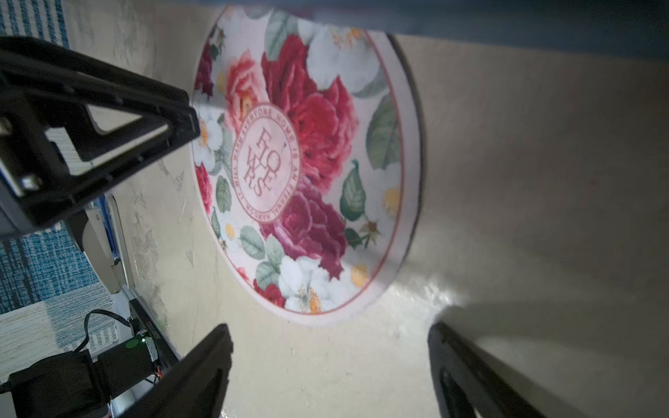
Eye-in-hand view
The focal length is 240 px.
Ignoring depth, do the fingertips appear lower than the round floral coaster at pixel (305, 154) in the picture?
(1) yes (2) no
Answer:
(1) yes
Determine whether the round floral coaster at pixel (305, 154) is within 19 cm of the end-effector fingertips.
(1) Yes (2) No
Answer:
(1) Yes
